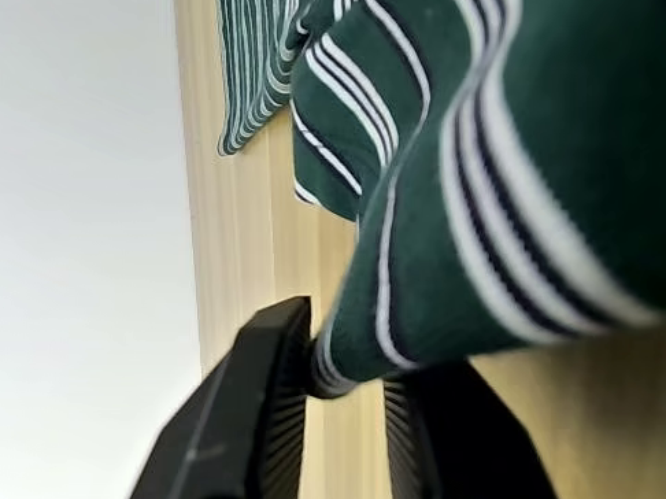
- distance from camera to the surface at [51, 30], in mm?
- 523 millimeters
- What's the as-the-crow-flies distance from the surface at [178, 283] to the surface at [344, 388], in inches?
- 23.2 inches
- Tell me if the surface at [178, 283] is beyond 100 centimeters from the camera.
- nope
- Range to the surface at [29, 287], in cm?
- 54.3 centimeters
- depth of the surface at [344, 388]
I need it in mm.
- 76 millimeters
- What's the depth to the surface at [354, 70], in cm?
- 10.1 centimeters
